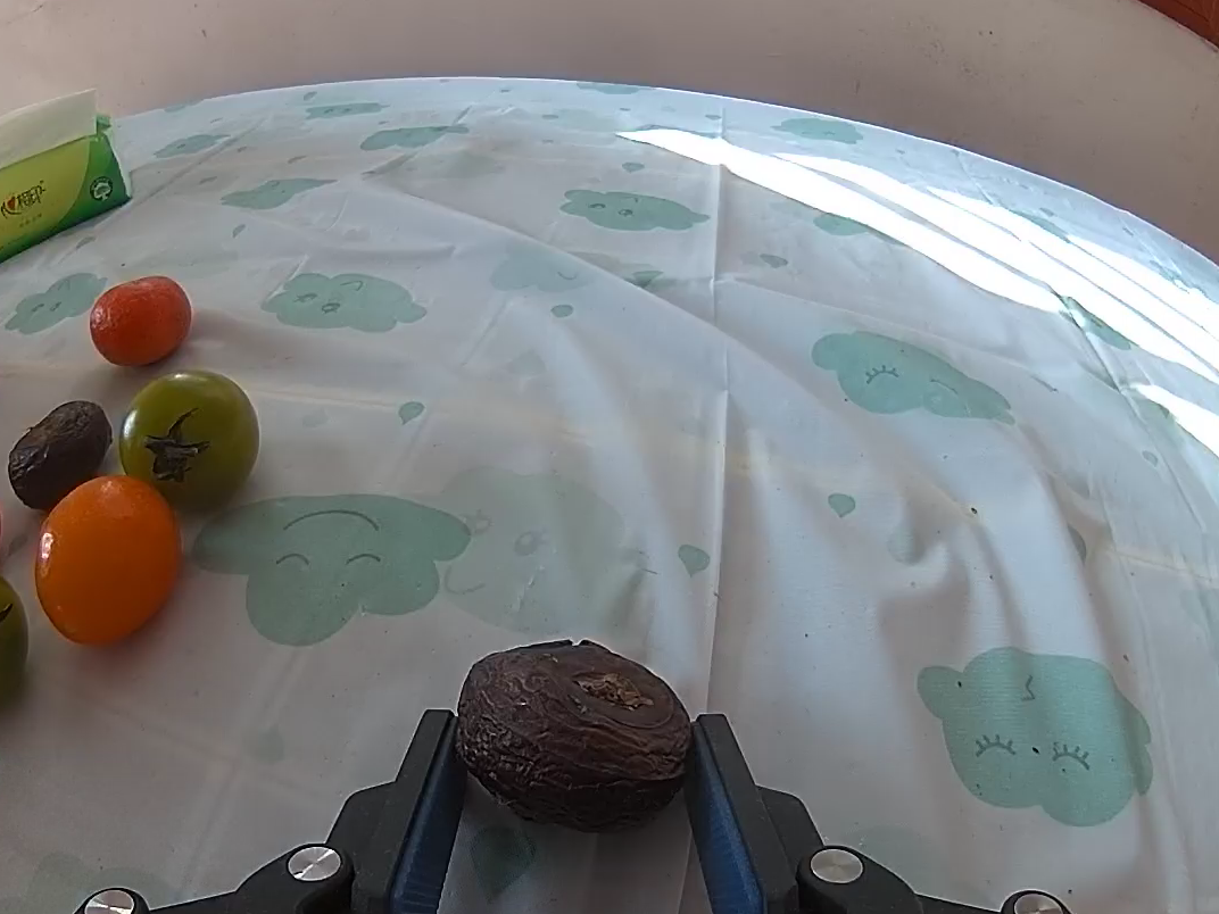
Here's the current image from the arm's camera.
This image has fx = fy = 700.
**To put a marker next to the wrinkled dark fruit located at 570,732 on the side farthest from the orange tomato located at 109,547, should it go on the right or left of the wrinkled dark fruit located at 570,732 in the photo?**
right

**If the orange tomato located at 109,547 should be pushed toward the wrinkled dark fruit located at 570,732, do the fingers go on its right or left side in the camera image?**
left

**Which side of the photo, bottom or top, should a crop start from so that the wrinkled dark fruit located at 570,732 disappears before the orange tomato located at 109,547?**
bottom

